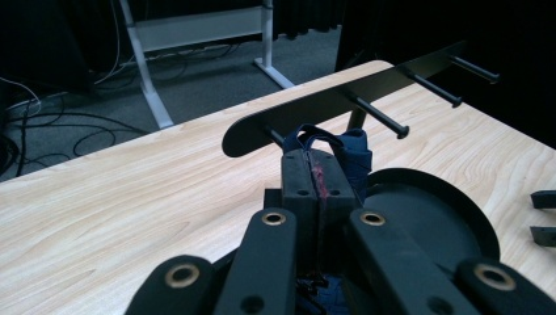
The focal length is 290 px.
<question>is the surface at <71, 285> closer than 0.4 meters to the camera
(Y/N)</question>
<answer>Y.</answer>
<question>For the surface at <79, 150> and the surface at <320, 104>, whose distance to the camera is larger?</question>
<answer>surface at <79, 150></answer>
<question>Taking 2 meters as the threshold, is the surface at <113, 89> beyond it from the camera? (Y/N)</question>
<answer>N.</answer>
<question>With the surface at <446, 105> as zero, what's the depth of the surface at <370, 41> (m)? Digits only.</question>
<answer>0.81</answer>
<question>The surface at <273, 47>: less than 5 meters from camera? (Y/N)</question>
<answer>Y.</answer>
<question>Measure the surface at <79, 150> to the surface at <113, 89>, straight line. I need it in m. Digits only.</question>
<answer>0.49</answer>
